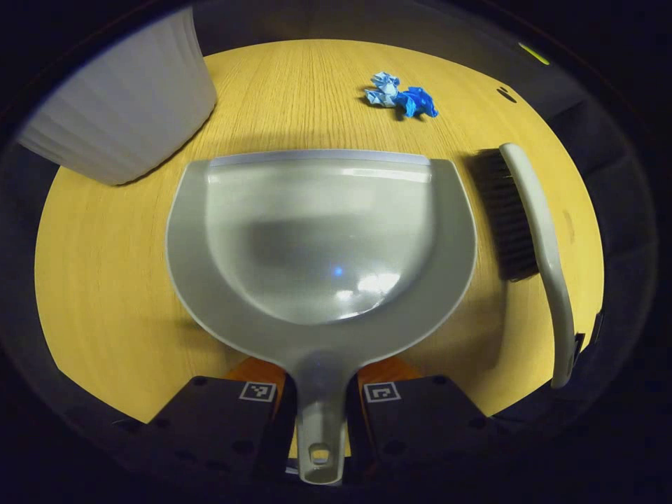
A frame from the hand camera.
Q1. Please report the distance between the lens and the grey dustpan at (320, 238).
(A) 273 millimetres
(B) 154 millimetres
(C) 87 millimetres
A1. B

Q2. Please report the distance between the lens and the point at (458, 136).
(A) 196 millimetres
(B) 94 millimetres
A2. A

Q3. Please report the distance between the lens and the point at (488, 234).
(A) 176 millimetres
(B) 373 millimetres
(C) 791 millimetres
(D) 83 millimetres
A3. A

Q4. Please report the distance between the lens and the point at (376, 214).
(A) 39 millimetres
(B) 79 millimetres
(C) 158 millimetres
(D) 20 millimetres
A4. C

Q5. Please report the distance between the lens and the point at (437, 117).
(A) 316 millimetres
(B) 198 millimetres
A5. B

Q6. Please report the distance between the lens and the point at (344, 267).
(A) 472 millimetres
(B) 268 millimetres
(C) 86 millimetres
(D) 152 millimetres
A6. D

